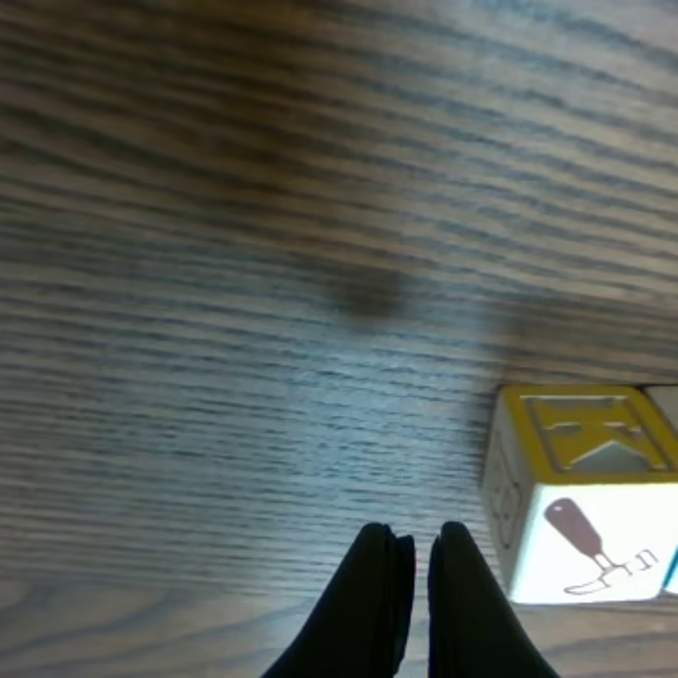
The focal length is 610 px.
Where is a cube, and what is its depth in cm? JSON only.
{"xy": [594, 483], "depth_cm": 10.3}
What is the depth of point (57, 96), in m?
0.092
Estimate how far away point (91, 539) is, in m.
0.137
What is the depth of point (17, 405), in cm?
11.8
